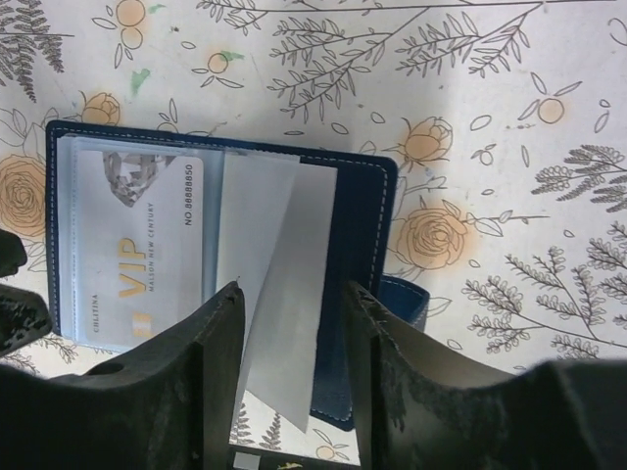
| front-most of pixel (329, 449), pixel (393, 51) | pixel (393, 51) |
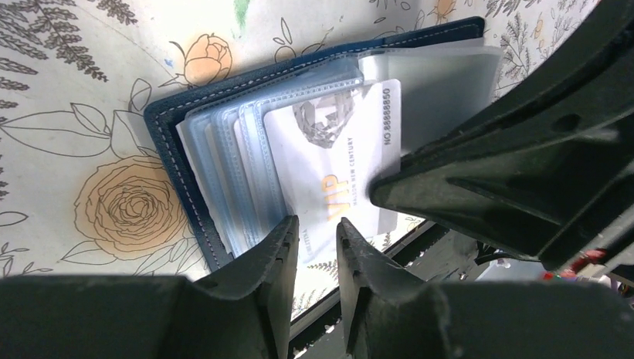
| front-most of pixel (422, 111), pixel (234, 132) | pixel (234, 132) |
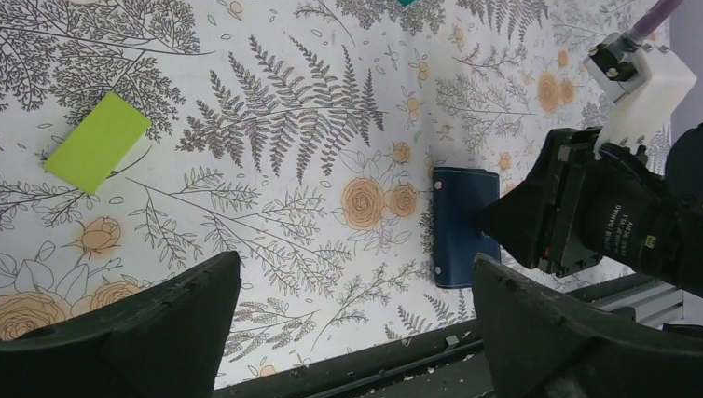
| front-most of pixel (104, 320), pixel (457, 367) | pixel (104, 320) |
